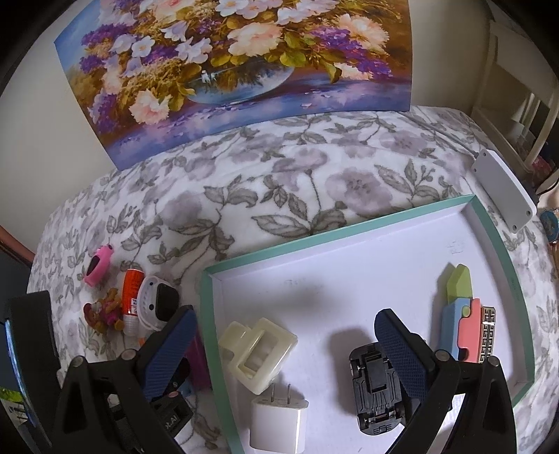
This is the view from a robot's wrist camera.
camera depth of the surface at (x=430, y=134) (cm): 24.5
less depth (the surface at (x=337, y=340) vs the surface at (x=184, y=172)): surface at (x=337, y=340)
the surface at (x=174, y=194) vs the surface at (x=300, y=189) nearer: surface at (x=300, y=189)
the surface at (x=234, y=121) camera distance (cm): 30.1
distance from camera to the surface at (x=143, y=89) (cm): 22.1
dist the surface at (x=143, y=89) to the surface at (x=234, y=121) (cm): 17.7
